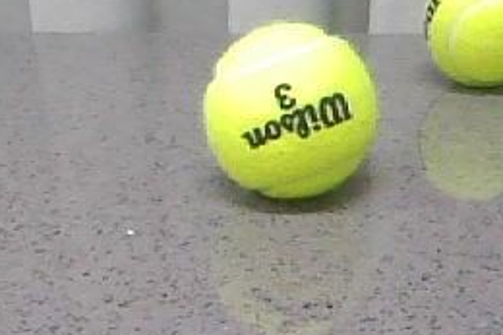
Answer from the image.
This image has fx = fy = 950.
Operator: distance from camera to the Wilson ball at (x=293, y=107)?
Robot: about 14.0 in
Operator: How broad is the Wilson ball at (x=293, y=107)?
Robot: about 2.7 in
